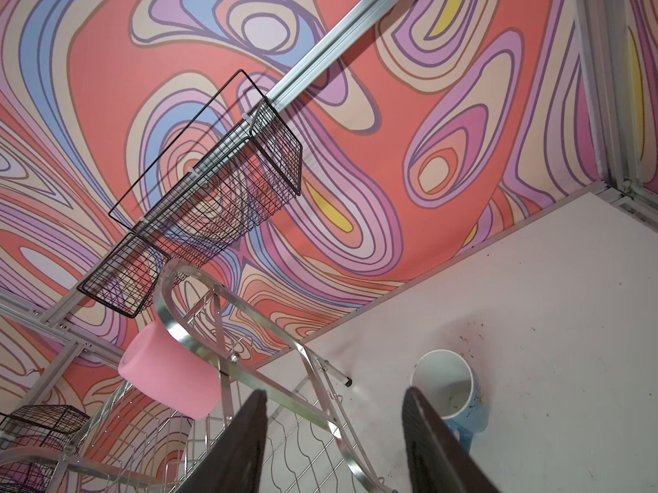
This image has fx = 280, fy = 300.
camera depth of the point at x=120, y=72 (centimeters) ... 43
range to the blue mug seen at x=450, y=392 (centimeters) ... 41
the point at x=367, y=103 depth (from camera) (centimeters) ... 45
est. distance the blue mug seen at x=450, y=392 to the point at x=367, y=103 (centimeters) ... 45
the point at x=151, y=177 or the point at x=193, y=37 farther away ... point at x=151, y=177
range to the point at x=520, y=261 (centimeters) ... 50
the point at x=190, y=78 ↔ the point at x=352, y=234 distance (centimeters) ... 39
point-to-point distance the point at x=520, y=261–the point at x=120, y=72 (centimeters) ... 73
